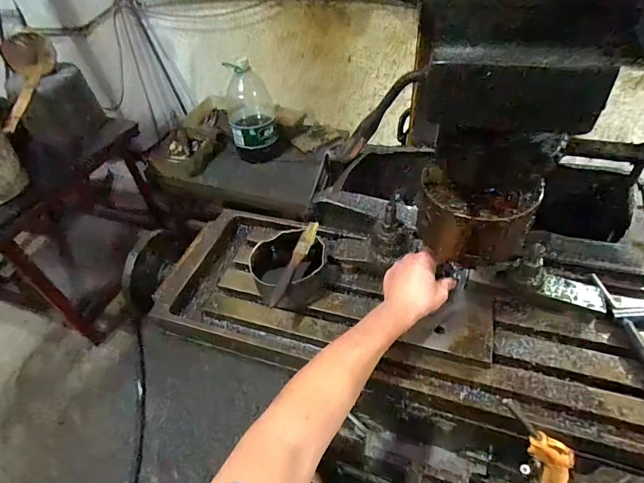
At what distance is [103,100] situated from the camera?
1.86m

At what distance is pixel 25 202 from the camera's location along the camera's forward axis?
4.424 ft

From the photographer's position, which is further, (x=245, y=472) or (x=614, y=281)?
(x=614, y=281)

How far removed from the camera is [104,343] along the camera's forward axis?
164.5cm

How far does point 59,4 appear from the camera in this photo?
5.131ft

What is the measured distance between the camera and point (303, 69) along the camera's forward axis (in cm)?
172.0

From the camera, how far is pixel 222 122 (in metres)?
1.68

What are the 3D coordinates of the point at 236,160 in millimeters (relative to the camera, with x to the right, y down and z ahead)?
(-336, -320, 1557)

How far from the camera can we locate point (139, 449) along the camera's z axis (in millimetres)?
1275

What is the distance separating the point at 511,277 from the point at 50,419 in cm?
172.9

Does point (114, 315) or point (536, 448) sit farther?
point (114, 315)

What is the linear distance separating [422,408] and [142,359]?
125.5cm

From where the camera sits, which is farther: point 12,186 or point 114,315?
point 114,315

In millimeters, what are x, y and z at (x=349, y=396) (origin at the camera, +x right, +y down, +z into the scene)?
(26, 148, 378)

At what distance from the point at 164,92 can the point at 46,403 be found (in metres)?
1.46

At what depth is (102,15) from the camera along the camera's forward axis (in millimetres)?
1697

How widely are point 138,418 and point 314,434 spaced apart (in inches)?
49.79

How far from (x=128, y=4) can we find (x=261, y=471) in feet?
6.64

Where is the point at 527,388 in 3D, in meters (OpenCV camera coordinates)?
(0.244, 0.174, 0.471)

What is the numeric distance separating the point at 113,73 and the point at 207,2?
57.1 centimetres

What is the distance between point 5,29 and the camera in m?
1.89

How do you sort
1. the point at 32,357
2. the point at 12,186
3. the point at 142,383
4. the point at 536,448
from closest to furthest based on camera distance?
1. the point at 536,448
2. the point at 12,186
3. the point at 142,383
4. the point at 32,357

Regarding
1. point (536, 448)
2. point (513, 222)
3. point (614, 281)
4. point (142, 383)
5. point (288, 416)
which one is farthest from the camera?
point (142, 383)
